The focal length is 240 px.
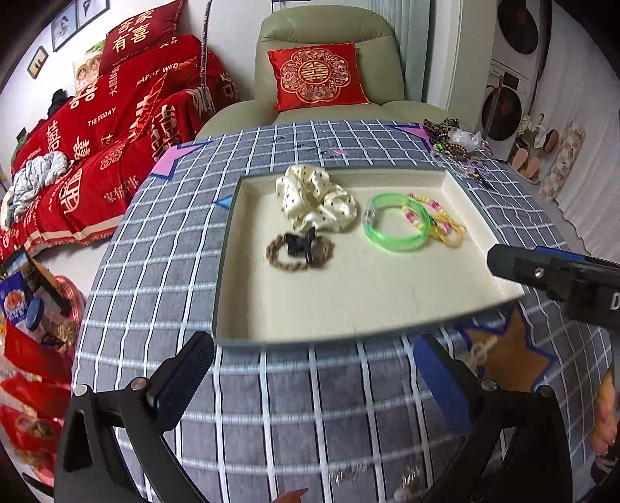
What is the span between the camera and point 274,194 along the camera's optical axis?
0.300 meters

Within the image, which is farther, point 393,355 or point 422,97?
point 422,97

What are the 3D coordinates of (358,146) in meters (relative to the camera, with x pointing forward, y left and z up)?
(0.391, -0.082, 0.215)

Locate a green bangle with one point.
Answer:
(395, 226)

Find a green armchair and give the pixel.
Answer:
[329, 58]

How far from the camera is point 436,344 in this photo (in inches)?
3.66

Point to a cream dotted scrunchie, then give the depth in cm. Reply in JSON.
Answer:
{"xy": [314, 199], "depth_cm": 25.1}

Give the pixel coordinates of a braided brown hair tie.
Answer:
(274, 261)

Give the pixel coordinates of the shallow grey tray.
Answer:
[271, 339]

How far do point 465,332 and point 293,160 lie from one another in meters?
0.342

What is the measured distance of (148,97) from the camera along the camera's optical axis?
675mm

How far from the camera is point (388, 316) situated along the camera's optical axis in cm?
19.9

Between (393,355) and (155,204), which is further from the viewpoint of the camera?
(155,204)

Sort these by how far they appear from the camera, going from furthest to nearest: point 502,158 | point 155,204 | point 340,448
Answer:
point 502,158
point 155,204
point 340,448

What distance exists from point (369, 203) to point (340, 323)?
161 millimetres

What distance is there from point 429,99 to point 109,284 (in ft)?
5.184

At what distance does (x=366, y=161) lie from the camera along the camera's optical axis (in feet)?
1.170

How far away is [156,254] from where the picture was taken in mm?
255

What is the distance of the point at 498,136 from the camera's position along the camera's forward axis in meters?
1.251

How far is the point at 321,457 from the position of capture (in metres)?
0.134

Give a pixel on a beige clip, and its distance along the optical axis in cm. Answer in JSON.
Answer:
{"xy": [481, 350], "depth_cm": 17.0}

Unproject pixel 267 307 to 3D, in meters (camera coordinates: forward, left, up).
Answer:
(0.208, 0.040, -0.038)

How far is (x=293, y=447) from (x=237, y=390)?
6.4 cm
